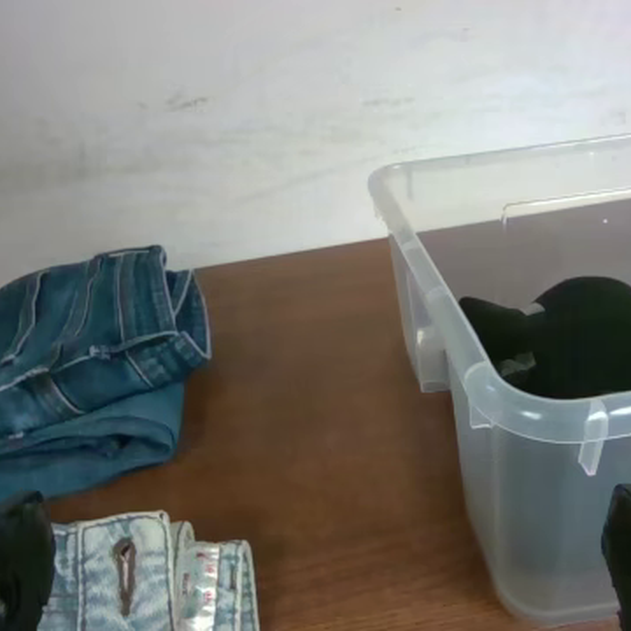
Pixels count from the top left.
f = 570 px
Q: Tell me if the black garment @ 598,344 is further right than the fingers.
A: yep
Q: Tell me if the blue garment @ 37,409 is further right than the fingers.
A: nope
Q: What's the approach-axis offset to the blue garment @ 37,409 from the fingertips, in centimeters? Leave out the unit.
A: 21.1
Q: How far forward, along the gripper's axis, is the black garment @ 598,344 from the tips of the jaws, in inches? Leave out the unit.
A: 8.1
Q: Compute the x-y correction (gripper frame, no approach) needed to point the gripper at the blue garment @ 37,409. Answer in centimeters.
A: left 17.8, down 12.8
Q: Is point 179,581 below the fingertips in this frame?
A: yep
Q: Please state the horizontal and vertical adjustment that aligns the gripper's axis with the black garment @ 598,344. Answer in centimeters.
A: right 14.7, down 8.0
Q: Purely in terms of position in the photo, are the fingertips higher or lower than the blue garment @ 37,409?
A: lower
